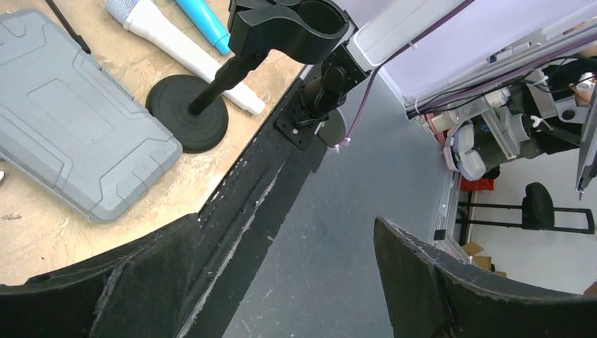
L/R of the white microphone at 141,19 w.r.t. gripper ... Left.
the white microphone at 141,19 approach depth from fingertips ... 29.9 cm.
